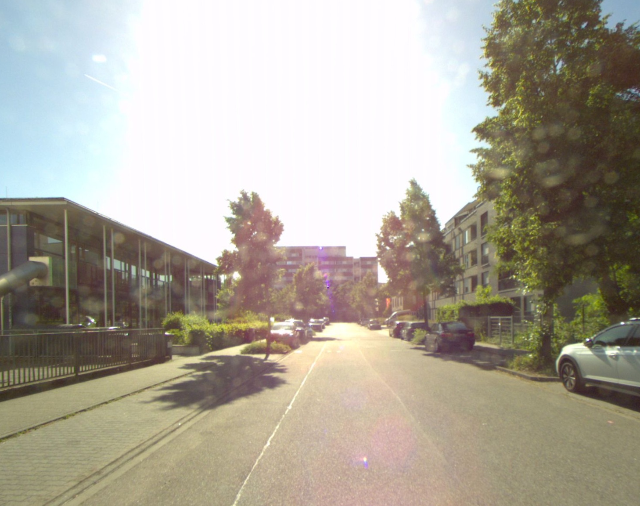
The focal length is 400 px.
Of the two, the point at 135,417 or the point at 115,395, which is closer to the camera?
the point at 135,417

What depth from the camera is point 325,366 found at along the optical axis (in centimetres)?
1385

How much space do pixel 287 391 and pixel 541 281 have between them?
6204mm

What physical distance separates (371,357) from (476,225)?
108 feet

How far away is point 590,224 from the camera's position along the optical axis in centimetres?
949

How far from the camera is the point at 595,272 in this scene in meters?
8.52

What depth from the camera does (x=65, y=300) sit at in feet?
71.8

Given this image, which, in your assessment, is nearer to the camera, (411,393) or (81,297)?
(411,393)

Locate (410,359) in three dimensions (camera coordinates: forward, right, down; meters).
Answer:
(16.49, 3.90, 4.54)

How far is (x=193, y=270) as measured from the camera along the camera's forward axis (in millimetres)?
42199

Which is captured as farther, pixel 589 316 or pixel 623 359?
pixel 589 316

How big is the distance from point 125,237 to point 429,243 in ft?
60.2

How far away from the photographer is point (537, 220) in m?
9.63

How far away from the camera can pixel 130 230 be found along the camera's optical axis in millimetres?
24178

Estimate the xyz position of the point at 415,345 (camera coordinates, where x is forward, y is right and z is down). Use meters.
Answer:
(24.13, 6.01, 5.75)

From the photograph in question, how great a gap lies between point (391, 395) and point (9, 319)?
740 inches

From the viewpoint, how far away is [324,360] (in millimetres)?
15753

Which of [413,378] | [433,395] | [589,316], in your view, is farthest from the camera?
[589,316]

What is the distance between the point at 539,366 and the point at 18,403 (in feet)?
40.3

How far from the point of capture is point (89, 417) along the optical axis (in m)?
6.80

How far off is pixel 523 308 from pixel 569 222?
24.0 m

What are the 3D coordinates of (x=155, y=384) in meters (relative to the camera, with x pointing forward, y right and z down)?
(9.96, -4.18, 3.35)

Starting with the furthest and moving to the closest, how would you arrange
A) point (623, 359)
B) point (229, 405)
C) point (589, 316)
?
point (589, 316) > point (229, 405) > point (623, 359)
